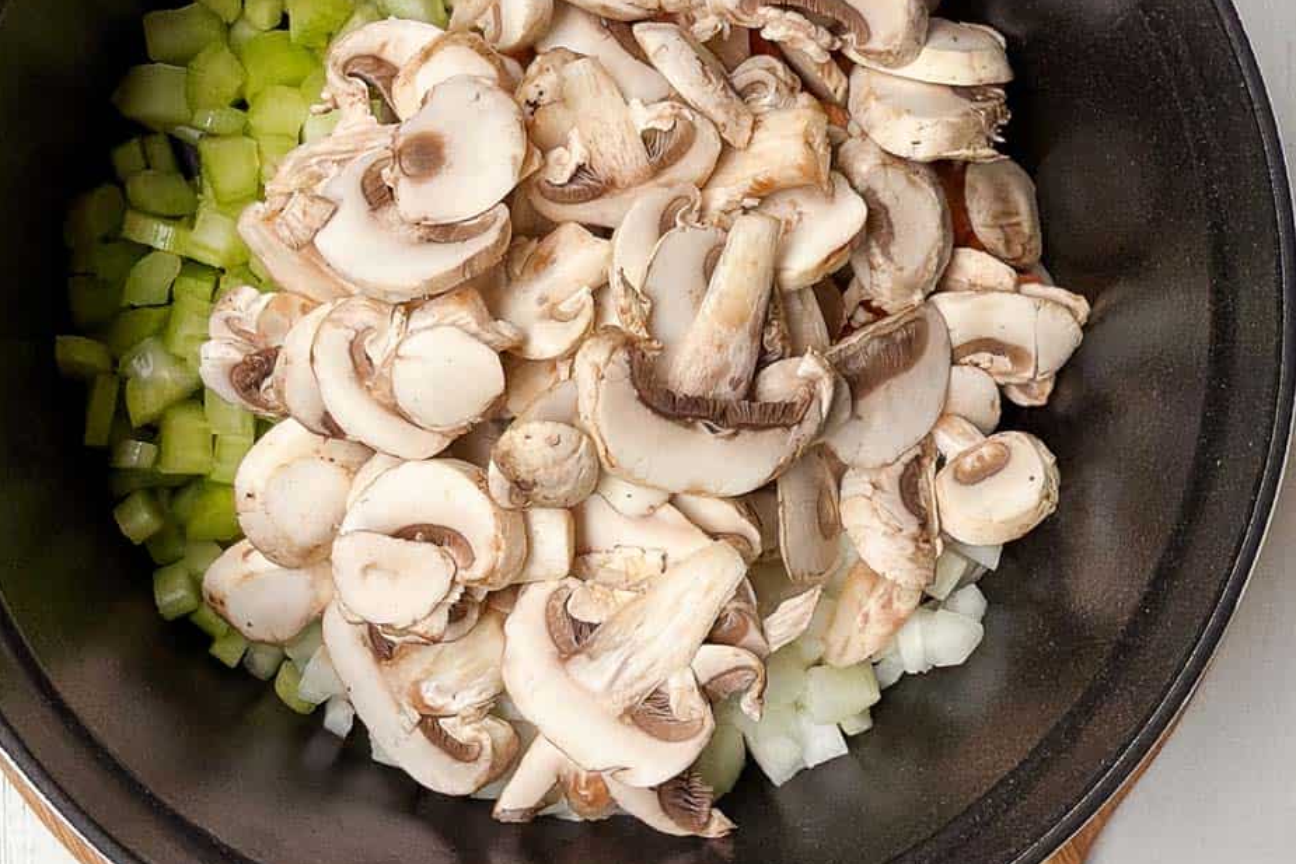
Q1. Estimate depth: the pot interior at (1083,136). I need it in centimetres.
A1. Around 45.4 centimetres

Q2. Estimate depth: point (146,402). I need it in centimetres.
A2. Around 47.1 centimetres

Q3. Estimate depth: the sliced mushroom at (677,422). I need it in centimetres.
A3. Around 42.6 centimetres

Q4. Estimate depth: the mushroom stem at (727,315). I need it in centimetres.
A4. Around 42.1 centimetres

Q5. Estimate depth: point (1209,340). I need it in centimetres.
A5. Around 42.3 centimetres

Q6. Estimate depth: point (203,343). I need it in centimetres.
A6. Around 46.4 centimetres

